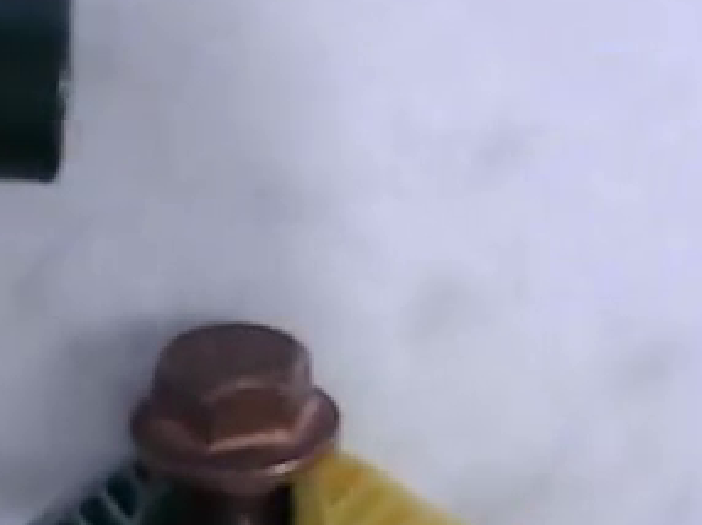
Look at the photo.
[INFO] the held bolt located at x=231, y=406 distance from lens: 11.6 centimetres
[INFO] depth of the point at x=20, y=307: 12.9 centimetres
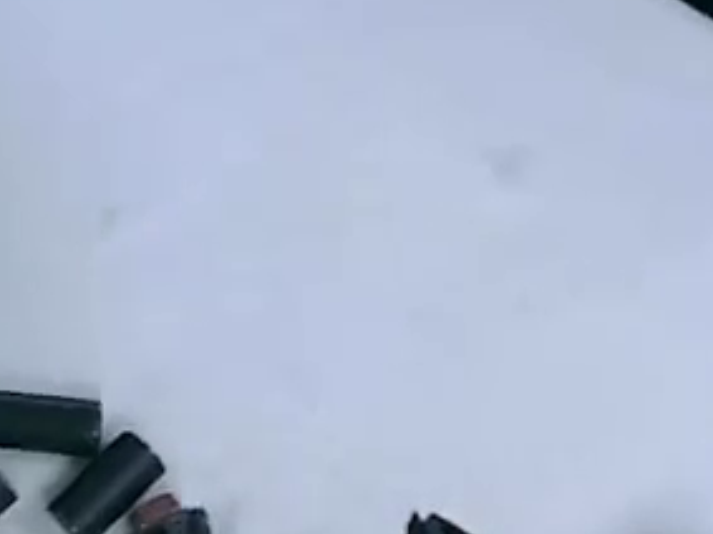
[INFO] the sleeves located at x=41, y=421 distance from lens: 32.6 centimetres
[INFO] depth of the point at x=109, y=376: 34.8 centimetres
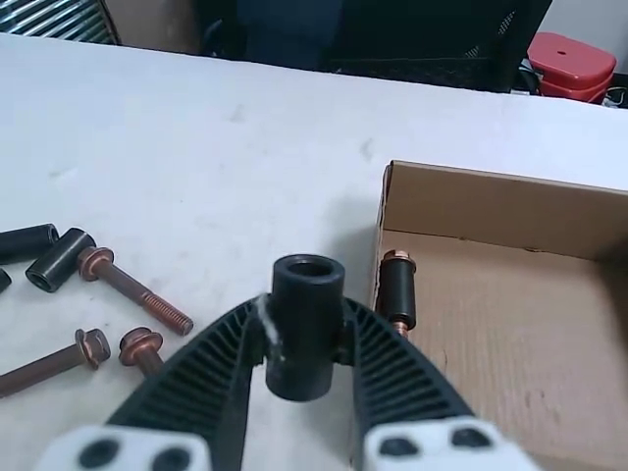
[INFO] the sleeve located at x=305, y=285 distance from lens: 11.6 centimetres
[INFO] depth of the box located at x=510, y=212: 29.7 centimetres
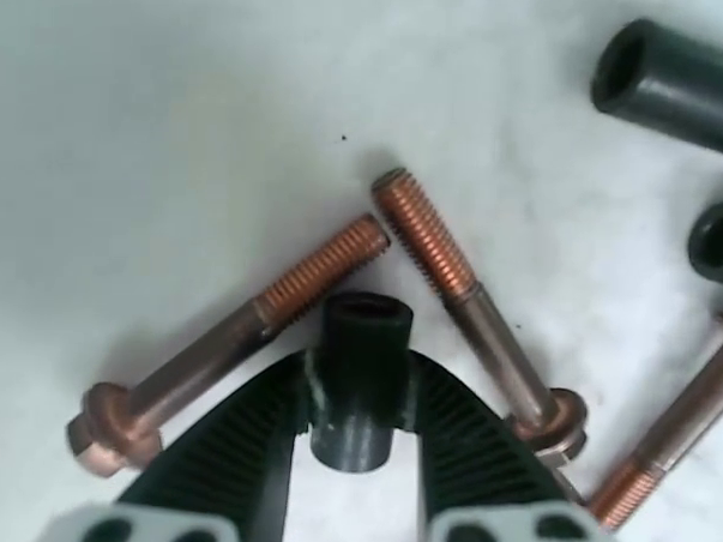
[INFO] the short black sleeve located at x=361, y=337 distance from lens: 11.4 centimetres
[INFO] depth of the white desk located at x=157, y=132: 12.5 centimetres
